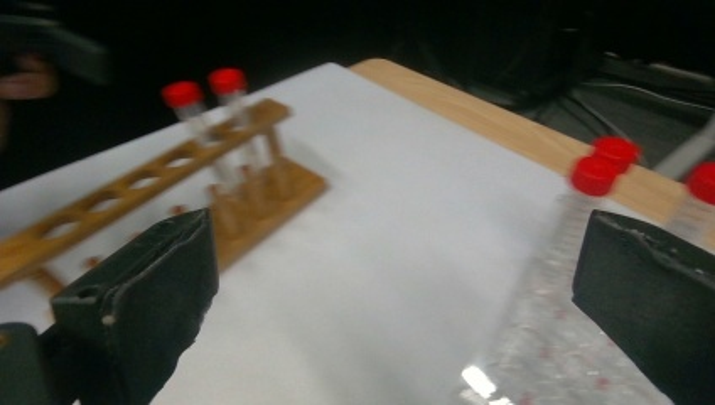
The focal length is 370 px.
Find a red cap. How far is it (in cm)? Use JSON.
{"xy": [594, 172], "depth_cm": 17.6}
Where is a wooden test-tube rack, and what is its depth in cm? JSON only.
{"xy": [252, 210], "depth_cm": 34.1}
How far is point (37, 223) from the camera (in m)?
0.246
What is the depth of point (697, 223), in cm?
18.1
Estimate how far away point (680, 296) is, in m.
0.062
